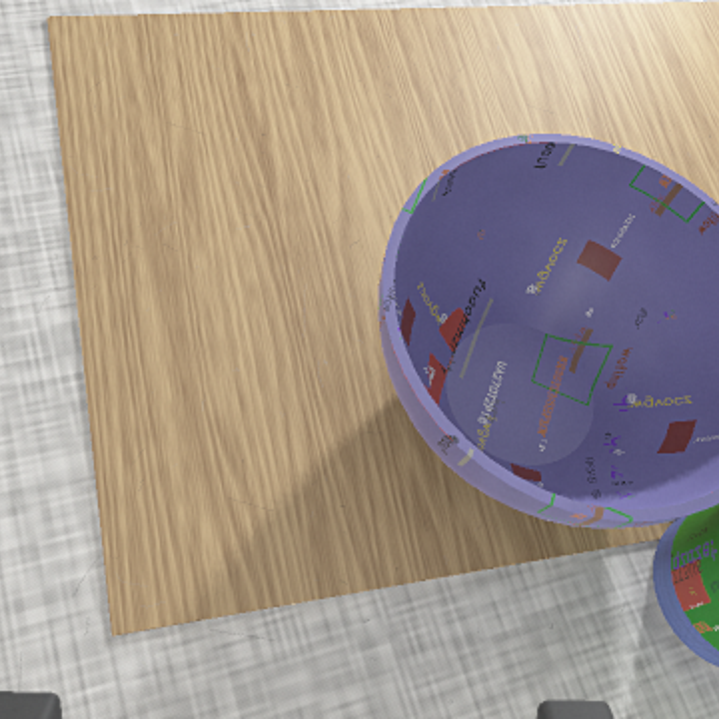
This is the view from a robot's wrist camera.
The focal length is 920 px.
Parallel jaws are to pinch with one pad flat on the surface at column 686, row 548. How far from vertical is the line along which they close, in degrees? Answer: Approx. 90 deg.
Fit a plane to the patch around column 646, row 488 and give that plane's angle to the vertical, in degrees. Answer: Approx. 30 deg.
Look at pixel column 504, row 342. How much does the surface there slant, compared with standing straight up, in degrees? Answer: Approx. 90 deg.
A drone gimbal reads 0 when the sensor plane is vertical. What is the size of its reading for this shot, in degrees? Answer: Approx. 62 deg.
